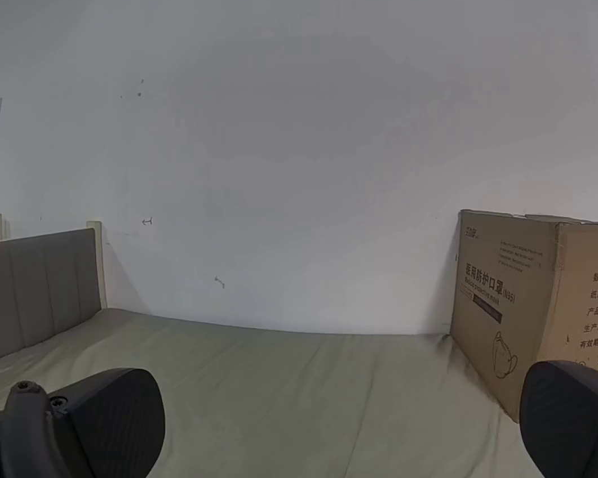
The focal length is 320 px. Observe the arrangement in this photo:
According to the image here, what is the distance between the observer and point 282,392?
0.80m

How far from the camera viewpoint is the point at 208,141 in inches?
47.35

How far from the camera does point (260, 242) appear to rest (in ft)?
4.02

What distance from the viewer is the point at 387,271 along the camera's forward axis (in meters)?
1.18

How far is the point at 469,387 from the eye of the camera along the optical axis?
2.513 feet

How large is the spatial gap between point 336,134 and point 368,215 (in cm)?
32.5

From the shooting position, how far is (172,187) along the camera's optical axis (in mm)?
1244

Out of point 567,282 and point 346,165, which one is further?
point 346,165

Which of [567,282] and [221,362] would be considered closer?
[567,282]

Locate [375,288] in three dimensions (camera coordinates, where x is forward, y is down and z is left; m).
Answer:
(1.192, 0.192, -0.287)

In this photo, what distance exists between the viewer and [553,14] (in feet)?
2.97

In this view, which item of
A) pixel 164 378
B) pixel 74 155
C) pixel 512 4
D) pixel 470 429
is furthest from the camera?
pixel 74 155

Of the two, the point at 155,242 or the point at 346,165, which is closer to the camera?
the point at 346,165

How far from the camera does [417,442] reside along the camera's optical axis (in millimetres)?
580

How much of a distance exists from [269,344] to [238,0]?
4.576ft

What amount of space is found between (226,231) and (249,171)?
0.25 meters

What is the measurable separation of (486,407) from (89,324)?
1391mm

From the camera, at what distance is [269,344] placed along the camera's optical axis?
3.590 ft

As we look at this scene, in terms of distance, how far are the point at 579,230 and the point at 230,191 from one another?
112.6 centimetres

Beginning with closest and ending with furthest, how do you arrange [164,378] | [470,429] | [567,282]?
[567,282] < [470,429] < [164,378]

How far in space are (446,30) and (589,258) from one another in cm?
103.8

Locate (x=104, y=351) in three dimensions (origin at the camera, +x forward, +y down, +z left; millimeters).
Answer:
(915, 375, 652)

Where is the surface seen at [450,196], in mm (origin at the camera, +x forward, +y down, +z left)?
(1113, -159, -569)
